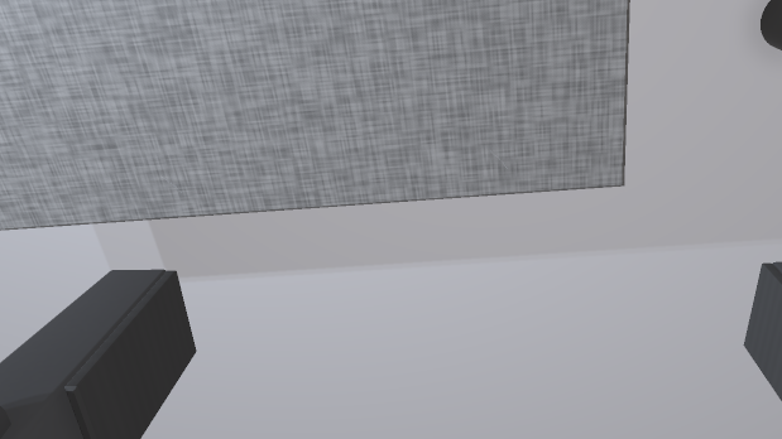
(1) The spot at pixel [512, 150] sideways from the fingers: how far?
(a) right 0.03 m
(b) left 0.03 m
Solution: a
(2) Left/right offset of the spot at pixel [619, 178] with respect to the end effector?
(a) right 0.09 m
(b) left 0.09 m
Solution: a
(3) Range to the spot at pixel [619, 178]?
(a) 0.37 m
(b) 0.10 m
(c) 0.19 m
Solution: a
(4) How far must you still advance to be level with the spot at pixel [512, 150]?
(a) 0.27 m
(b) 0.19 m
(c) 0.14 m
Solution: a
